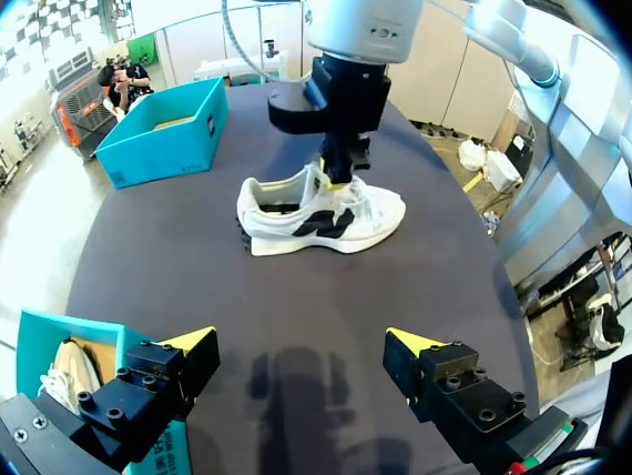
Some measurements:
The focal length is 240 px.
> Estimate the distance from the camera to point (330, 209).
1. 34.5 centimetres
2. 20.5 centimetres
1
> Point (486, 184) nearer to the lens than point (272, 256)?
1. No
2. Yes
1
> Tell me how far it is between point (330, 74) and point (486, 184).
1. 494.8 centimetres
2. 245.1 centimetres
2
> From this vantage point, how far off is point (342, 254)?
1. 39.4 centimetres
2. 62.2 centimetres
1
> Which one's further back, point (119, 307) or point (177, 78)?
1. point (119, 307)
2. point (177, 78)
2
> For this image, determine the depth of point (330, 74).
1. 11.4 centimetres
2. 17.0 centimetres
2
> How far is point (342, 254) located from point (330, 209)?
1. 8.9 centimetres
2. 4.8 centimetres
1
